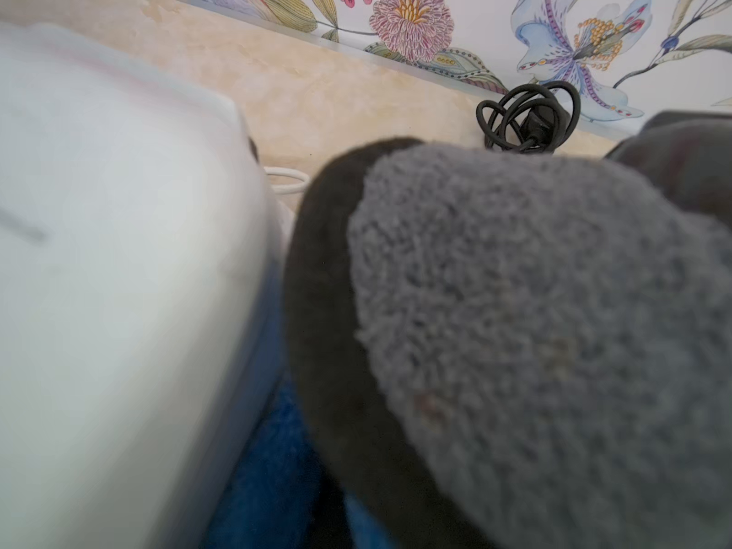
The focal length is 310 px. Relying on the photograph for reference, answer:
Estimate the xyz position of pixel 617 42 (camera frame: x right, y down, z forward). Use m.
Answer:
(0.250, -0.215, 0.283)

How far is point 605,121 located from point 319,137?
0.35m

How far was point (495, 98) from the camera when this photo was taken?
0.36 meters

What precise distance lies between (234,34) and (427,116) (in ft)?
0.75

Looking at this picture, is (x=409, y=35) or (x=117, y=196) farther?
(x=409, y=35)

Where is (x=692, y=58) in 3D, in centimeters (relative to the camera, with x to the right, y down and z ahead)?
(32.3, -19.8, 27.8)

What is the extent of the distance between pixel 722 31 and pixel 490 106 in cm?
20.5

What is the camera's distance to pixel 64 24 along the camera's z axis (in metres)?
0.32

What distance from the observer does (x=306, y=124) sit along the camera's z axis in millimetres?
323

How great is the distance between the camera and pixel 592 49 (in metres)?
0.29

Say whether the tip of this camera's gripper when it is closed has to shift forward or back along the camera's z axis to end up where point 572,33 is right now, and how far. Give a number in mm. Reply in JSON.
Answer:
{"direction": "forward", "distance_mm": 189}

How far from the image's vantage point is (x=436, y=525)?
0.05 meters

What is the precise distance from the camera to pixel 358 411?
0.190 ft

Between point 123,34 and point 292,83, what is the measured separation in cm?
17.8

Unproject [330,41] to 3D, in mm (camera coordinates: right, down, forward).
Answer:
(-42, -262, 362)

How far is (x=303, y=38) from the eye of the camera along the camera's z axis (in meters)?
0.36

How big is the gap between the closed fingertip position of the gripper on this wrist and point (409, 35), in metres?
0.38

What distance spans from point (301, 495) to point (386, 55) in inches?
16.40

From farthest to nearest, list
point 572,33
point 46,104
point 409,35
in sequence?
1. point 409,35
2. point 572,33
3. point 46,104

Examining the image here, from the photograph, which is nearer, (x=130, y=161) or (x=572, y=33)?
(x=130, y=161)

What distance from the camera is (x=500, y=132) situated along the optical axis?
0.32m

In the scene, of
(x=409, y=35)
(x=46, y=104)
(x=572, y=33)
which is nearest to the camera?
(x=46, y=104)

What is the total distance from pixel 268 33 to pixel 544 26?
293 mm

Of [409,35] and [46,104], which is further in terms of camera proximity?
[409,35]

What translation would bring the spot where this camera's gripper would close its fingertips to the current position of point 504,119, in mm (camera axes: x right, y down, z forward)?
(142, -201, 216)

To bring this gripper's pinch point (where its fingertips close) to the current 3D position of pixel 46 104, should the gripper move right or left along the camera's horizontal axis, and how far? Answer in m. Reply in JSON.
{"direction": "left", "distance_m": 0.053}

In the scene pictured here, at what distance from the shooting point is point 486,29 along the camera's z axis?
306mm
